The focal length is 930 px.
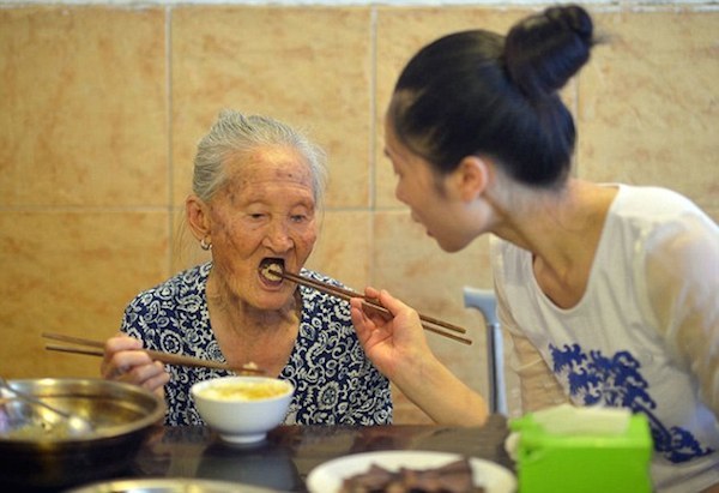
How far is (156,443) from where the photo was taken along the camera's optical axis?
1.56m

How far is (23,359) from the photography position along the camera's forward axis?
2.75 meters

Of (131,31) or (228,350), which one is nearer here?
(228,350)

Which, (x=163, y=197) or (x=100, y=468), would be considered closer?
(x=100, y=468)

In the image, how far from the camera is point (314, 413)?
2.04 meters

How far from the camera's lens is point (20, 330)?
274cm

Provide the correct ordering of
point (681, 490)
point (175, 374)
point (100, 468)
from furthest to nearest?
1. point (175, 374)
2. point (681, 490)
3. point (100, 468)

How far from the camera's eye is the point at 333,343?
209 centimetres

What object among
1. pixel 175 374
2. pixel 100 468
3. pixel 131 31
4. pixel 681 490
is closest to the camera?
pixel 100 468

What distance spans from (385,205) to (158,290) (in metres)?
0.81

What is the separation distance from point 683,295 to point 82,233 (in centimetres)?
182

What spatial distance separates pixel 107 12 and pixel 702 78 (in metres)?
1.70

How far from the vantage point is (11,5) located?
8.60ft

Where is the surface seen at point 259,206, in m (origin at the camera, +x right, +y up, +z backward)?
(-0.22, 0.09, -2.02)

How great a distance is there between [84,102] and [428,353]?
1.37m

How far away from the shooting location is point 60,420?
1.51m

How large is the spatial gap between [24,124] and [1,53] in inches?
8.2

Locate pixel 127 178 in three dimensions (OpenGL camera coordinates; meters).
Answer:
(-0.67, 0.20, -2.67)

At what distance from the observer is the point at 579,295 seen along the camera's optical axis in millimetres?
1589

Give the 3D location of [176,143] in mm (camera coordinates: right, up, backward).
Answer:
(-523, 295, -2656)

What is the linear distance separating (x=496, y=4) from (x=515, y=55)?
49.6 inches

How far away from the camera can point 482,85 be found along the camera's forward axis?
143 cm

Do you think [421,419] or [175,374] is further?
[421,419]
